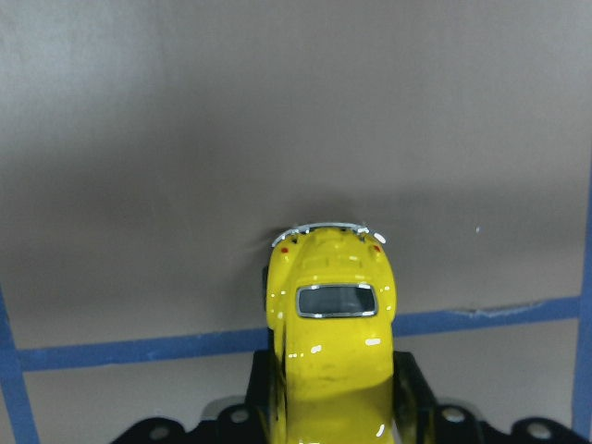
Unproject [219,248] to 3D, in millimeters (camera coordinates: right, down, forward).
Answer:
(-32, 11, 172)

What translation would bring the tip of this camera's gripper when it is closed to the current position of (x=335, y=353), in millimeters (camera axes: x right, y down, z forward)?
(-1, -17, -26)

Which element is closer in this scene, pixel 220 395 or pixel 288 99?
pixel 288 99

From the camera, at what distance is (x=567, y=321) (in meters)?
0.187

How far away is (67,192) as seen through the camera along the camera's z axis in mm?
164

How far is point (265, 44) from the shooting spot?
15.5 centimetres

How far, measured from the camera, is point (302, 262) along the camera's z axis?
146 millimetres

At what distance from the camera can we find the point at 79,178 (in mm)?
163

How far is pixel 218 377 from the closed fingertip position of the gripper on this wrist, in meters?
0.054

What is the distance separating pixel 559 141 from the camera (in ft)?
0.554

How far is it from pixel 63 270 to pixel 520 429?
0.543ft

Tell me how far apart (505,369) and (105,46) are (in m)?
0.210

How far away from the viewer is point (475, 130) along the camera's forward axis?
16.6 centimetres

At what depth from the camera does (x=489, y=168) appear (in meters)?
0.170

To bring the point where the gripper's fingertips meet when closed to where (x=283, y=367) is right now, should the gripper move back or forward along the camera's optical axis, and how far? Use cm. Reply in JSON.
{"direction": "back", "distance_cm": 2.0}

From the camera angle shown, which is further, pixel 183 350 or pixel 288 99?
pixel 183 350

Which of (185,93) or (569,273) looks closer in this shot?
(185,93)

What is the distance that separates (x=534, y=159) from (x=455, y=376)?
3.91 inches

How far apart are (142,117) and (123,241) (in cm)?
4.9

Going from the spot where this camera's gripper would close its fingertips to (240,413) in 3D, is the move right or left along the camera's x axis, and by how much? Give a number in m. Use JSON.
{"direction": "left", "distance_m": 0.028}

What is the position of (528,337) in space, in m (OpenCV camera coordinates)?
(0.101, 0.051, 0.188)

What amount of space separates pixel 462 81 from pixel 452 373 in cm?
12.4

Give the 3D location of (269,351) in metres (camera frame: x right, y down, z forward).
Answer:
(-0.011, 0.045, 0.148)

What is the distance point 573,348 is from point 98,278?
0.207 meters

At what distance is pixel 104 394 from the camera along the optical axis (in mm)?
184
